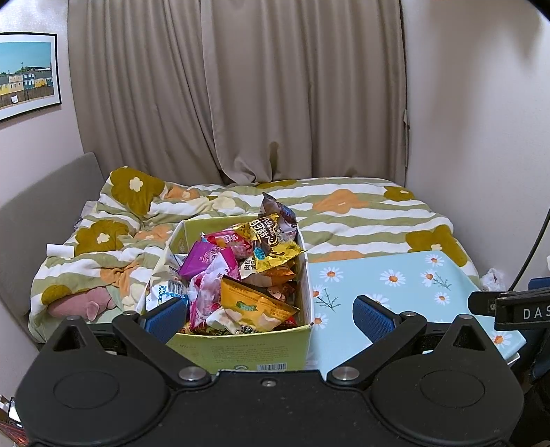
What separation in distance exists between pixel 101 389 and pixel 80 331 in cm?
3.7

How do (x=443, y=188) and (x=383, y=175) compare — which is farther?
(x=383, y=175)

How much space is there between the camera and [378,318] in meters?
0.110

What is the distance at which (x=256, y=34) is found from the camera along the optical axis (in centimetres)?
117.7

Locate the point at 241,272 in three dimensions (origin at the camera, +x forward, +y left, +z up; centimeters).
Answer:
(40.3, 5.4, -7.7)

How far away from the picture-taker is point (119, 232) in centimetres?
102.6

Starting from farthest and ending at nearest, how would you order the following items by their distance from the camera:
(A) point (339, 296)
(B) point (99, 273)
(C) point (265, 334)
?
(B) point (99, 273) > (A) point (339, 296) > (C) point (265, 334)

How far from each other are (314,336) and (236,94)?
134.1 cm

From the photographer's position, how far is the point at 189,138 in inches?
57.96

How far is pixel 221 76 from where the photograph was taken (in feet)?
4.160

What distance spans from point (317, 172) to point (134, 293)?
52.26 inches

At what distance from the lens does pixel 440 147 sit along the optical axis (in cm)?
116.7

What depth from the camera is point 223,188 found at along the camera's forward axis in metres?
1.529

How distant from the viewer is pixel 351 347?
1.280ft

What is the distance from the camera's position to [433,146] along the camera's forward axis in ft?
4.039

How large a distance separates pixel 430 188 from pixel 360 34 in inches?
40.13

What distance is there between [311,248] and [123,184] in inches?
38.57

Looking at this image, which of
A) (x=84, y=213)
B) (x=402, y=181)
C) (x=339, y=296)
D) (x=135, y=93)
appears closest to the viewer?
(x=339, y=296)

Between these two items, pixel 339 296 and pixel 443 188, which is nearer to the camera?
pixel 339 296

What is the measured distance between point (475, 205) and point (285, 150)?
43.20 inches

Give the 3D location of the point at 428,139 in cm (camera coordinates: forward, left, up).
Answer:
(126.7, -89.4, 50.5)

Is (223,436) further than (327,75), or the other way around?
(327,75)

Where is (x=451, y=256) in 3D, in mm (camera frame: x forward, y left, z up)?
(816, -671, -115)
